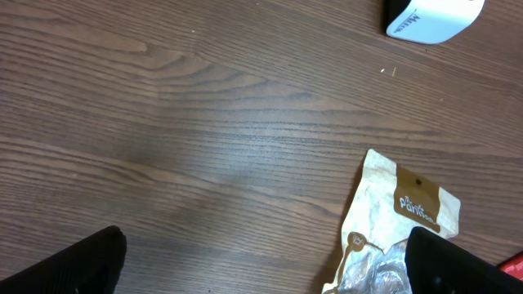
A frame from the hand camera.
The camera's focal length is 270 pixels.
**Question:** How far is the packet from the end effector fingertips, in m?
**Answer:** 0.298 m

